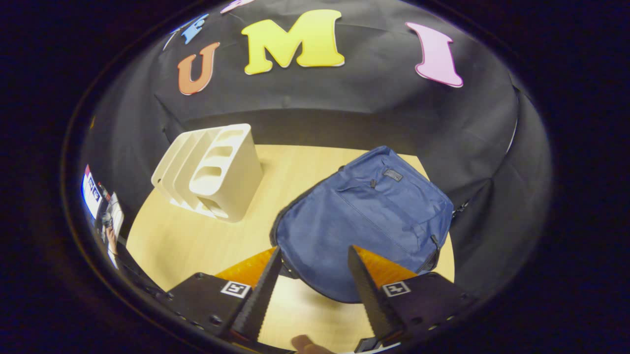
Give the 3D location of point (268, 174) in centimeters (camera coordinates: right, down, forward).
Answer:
(-14.2, -6.8, 51.8)

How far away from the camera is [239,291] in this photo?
0.204 feet

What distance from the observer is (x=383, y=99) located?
1.217 ft

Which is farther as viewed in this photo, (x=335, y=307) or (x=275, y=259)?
(x=335, y=307)

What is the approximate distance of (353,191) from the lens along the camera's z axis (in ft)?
1.142

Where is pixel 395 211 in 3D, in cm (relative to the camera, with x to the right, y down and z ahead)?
(18.2, 4.6, 31.3)

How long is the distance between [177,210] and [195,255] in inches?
9.29

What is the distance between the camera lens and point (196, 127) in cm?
61.5

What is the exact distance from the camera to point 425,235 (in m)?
0.257

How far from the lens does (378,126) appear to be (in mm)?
458

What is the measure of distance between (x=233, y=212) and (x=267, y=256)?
0.299 m

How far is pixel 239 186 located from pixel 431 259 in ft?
1.533

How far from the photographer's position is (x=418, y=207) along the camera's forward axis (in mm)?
304

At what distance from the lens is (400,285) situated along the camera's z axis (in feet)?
0.207

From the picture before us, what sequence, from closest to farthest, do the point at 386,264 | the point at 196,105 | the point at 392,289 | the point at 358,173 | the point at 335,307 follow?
the point at 392,289 < the point at 386,264 < the point at 335,307 < the point at 358,173 < the point at 196,105

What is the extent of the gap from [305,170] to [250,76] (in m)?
0.461

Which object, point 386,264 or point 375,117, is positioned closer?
point 386,264

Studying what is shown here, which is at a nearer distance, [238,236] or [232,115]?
[238,236]

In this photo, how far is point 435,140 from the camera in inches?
16.02

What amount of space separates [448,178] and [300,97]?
0.660 m

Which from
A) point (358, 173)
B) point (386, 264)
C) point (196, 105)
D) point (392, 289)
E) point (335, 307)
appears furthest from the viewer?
point (196, 105)

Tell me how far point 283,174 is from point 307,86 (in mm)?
341

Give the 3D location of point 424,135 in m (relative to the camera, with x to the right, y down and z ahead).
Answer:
(0.379, -0.214, 0.416)
